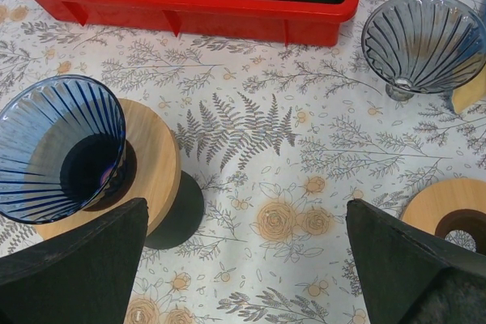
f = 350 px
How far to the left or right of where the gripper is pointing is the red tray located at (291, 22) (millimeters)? Compared with the fingertips, the red tray located at (291, 22) sits off to the side by 48 mm right.
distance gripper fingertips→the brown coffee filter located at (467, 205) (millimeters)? The distance separating the brown coffee filter located at (467, 205) from the fingertips is 264 mm.
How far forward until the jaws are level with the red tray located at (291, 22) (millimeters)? Only counting the approach direction, the red tray located at (291, 22) is forward of the fingertip plane by 287 mm.
